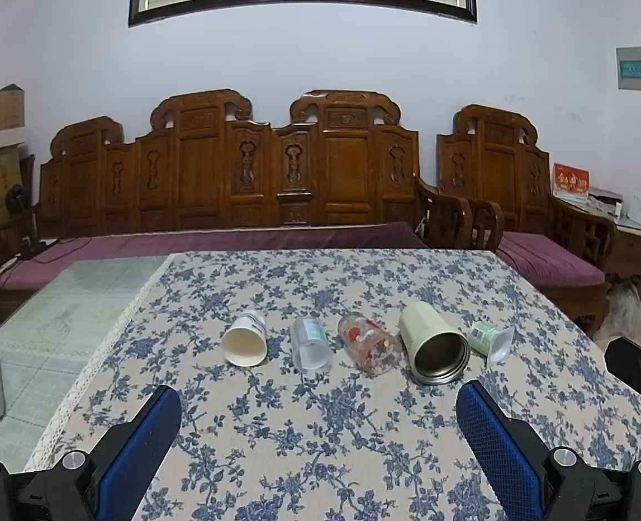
**Question:** Looking at this photo, what's the depth of pixel [166, 159] (m)? No need to be exact. Number only.
**Answer:** 1.5

**Question:** Kindly provide the distance between pixel [166, 159] and pixel [226, 312]. [m] No need to be exact. Number only.
**Answer:** 1.2

**Question:** Find the depth of pixel [365, 112]. [m] No need to be exact. Number only.
**Answer:** 1.5

**Question:** What's the depth to pixel [226, 312] (m)? No need to be exact. Number only.
**Answer:** 0.7

**Question:** Could you estimate how much farther pixel [145, 159] is from the camera than pixel [126, 436] (m)? No need to be exact. Number only.
**Answer:** 1.4

